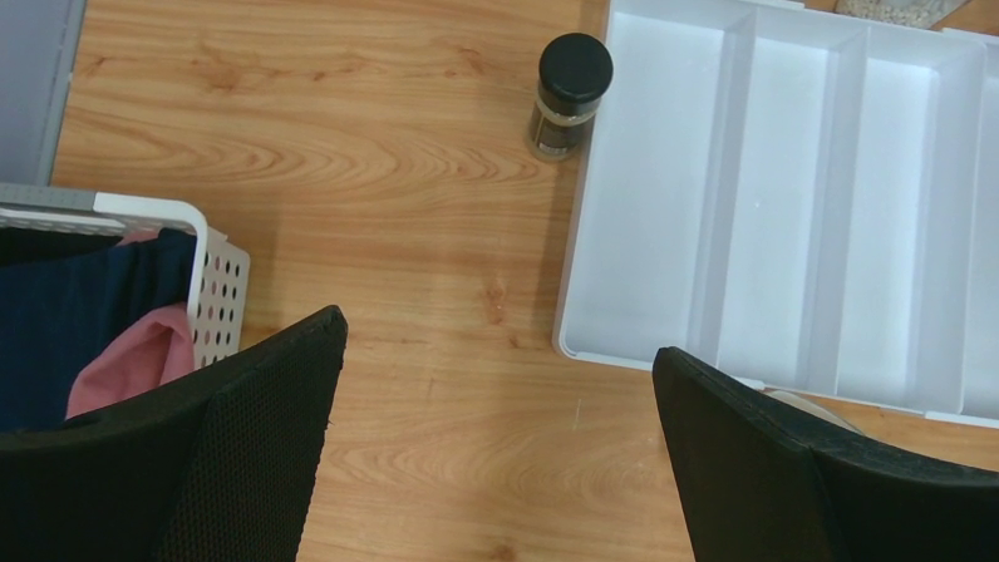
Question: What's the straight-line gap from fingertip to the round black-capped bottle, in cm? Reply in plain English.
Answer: Close to 20.3 cm.

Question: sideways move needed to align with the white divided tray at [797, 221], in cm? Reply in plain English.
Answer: 21.5 cm right, more or less.

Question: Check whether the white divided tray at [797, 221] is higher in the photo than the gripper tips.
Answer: Yes.

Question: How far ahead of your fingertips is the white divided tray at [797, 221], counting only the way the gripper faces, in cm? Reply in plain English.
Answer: Close to 21.0 cm.

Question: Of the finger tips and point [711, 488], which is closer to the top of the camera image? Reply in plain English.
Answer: The finger tips are nearer the top of the camera image than point [711, 488].

